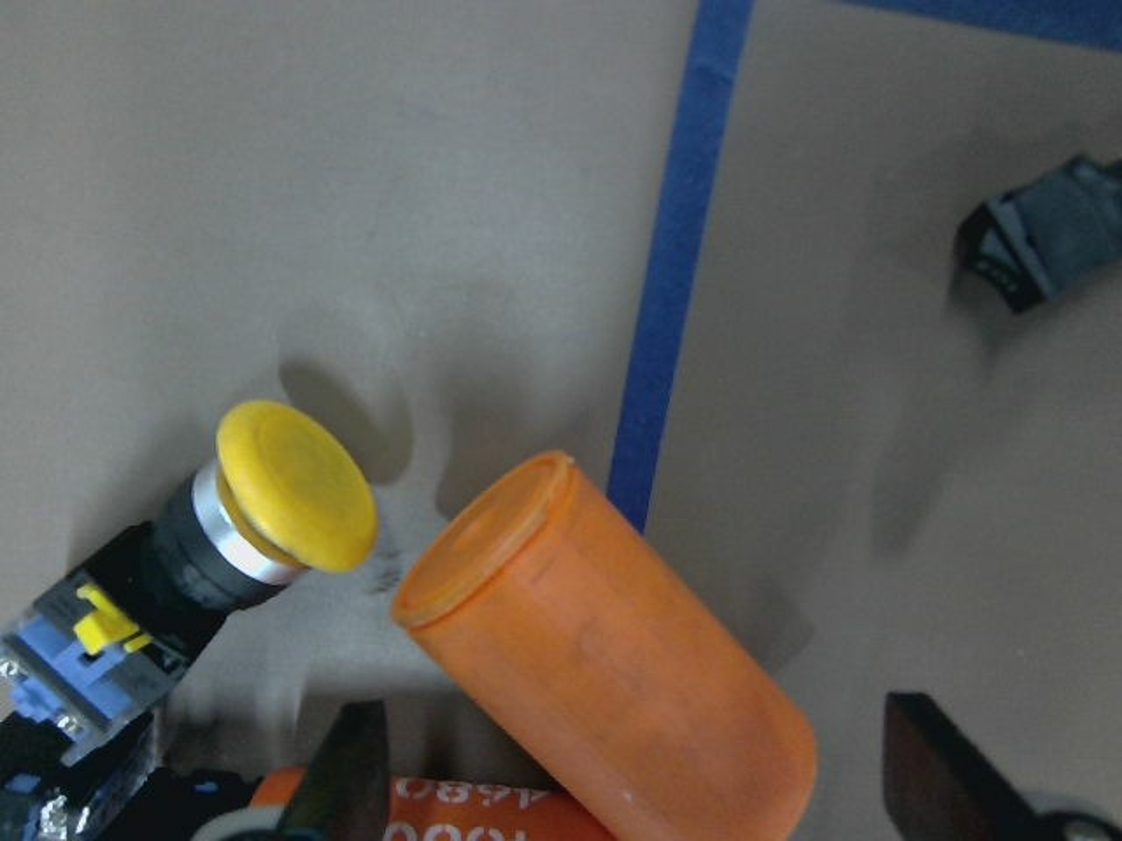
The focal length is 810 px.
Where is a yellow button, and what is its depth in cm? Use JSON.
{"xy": [302, 491], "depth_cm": 15.0}
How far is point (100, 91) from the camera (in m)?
0.16
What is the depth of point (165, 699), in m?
0.20
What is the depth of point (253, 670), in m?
0.20
